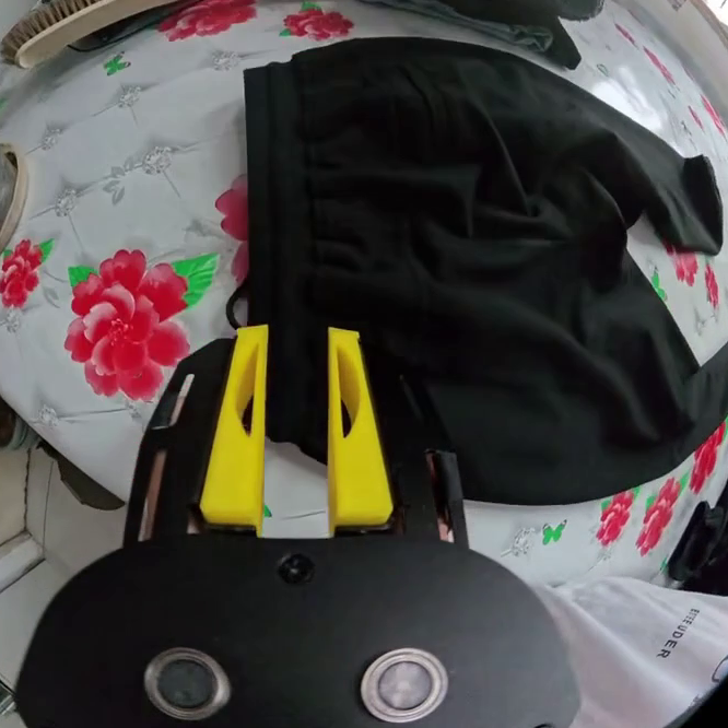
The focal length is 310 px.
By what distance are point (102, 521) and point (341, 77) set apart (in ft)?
5.884

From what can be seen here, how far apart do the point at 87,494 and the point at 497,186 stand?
1.116 metres

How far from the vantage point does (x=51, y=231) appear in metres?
0.190

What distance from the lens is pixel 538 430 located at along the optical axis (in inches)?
10.54

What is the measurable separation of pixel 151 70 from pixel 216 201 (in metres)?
0.233

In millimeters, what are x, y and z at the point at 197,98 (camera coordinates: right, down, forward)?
(-159, -273, 209)

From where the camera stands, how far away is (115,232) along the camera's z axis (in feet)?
0.676

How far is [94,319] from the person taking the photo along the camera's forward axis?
0.205m

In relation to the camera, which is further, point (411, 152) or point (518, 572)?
point (518, 572)

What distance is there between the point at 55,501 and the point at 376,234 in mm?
1973

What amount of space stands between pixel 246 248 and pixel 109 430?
0.204m

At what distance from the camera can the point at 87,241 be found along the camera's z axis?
201 millimetres

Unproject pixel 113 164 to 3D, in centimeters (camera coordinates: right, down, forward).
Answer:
(-24.7, -20.1, 19.8)

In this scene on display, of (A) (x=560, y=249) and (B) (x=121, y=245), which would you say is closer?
(B) (x=121, y=245)

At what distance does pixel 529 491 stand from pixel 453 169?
0.301m

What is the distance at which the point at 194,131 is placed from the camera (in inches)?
8.34

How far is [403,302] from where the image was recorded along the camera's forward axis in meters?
0.230

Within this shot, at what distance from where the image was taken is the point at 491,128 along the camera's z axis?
0.216 metres

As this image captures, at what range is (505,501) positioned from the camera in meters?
0.266

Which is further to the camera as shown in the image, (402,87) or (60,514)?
(60,514)

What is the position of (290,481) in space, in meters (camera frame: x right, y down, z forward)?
(-0.057, 0.096, 0.237)
